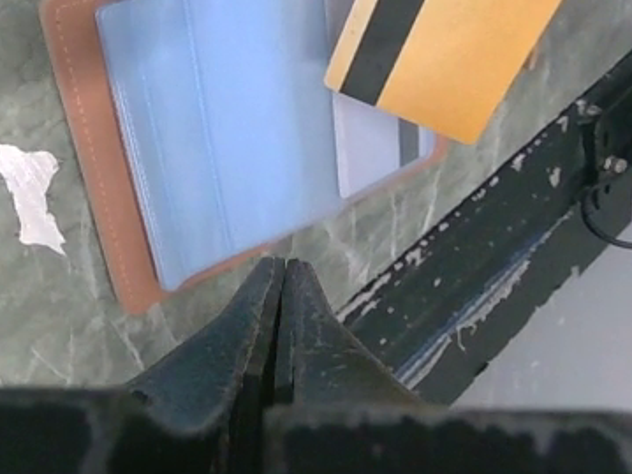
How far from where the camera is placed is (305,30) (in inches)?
9.09

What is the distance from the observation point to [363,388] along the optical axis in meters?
0.08

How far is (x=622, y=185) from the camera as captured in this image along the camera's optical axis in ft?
1.42

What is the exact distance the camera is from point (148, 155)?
207 mm

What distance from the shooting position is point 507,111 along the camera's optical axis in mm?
338

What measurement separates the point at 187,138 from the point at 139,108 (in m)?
0.02

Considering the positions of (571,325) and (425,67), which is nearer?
(425,67)

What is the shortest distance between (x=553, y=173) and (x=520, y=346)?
0.359 feet

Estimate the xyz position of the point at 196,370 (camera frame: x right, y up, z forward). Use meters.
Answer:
(-0.015, -0.017, 0.088)

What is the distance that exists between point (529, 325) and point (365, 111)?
22.3 cm

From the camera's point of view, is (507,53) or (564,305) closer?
(507,53)

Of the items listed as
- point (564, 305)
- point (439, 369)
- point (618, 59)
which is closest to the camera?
point (439, 369)

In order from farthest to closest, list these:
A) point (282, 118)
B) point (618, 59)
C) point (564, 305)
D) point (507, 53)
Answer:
point (564, 305), point (618, 59), point (282, 118), point (507, 53)

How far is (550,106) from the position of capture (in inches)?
14.21

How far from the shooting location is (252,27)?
8.52 inches

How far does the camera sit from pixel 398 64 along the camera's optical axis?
197 mm

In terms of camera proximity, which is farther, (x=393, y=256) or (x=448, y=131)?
(x=393, y=256)

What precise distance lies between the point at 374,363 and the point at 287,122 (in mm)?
156

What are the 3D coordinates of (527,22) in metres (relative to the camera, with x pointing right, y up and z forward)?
(0.058, 0.059, 0.187)

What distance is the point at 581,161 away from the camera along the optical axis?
0.40m

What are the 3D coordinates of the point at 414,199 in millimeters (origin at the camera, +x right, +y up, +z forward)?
(45, 17, 314)

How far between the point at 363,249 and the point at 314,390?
223mm

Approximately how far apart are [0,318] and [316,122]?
12.1 cm
